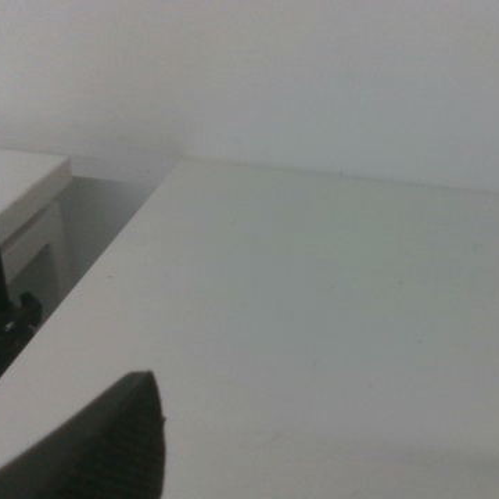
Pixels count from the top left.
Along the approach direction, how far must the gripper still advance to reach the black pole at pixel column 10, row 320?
~31.1 cm.
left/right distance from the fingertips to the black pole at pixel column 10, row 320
24.2 cm left.
